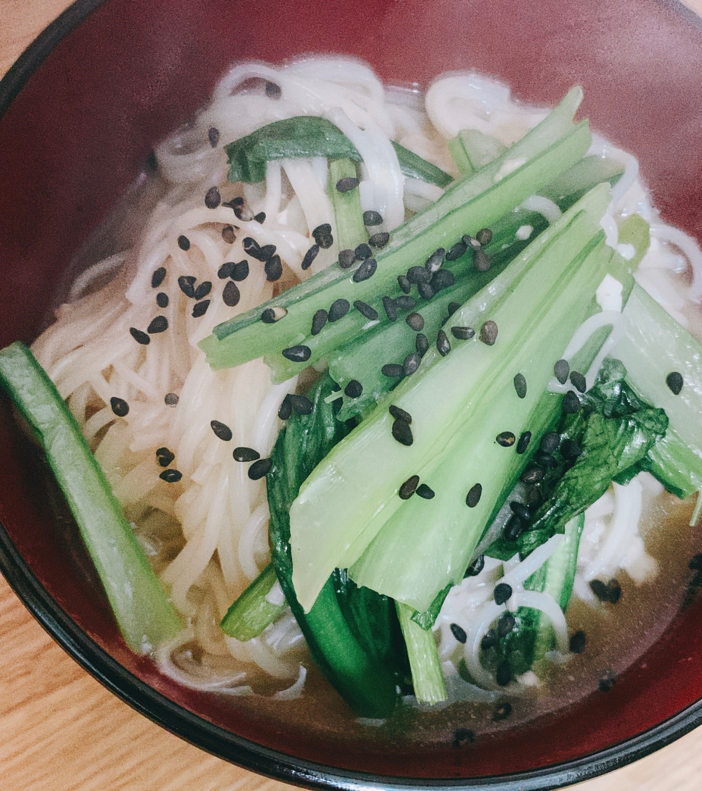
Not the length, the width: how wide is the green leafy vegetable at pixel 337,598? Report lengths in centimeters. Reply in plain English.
The real-world width of the green leafy vegetable at pixel 337,598 is close to 2 centimeters.

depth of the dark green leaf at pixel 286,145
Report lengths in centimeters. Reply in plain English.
The estimated depth of the dark green leaf at pixel 286,145 from the camera is 17 centimeters.

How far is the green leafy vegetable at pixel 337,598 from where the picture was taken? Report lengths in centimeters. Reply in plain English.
The green leafy vegetable at pixel 337,598 has a depth from the camera of 15 centimeters.

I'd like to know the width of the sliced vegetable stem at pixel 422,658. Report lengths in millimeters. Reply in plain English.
Side to side, the width of the sliced vegetable stem at pixel 422,658 is about 5 millimeters.

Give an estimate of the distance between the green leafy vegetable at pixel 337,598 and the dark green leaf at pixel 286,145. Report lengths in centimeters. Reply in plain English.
The Euclidean distance from the green leafy vegetable at pixel 337,598 to the dark green leaf at pixel 286,145 measures 8 centimeters.

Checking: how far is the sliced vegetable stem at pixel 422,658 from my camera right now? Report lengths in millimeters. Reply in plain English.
Relative to the camera, the sliced vegetable stem at pixel 422,658 sits at a depth of 152 millimeters.

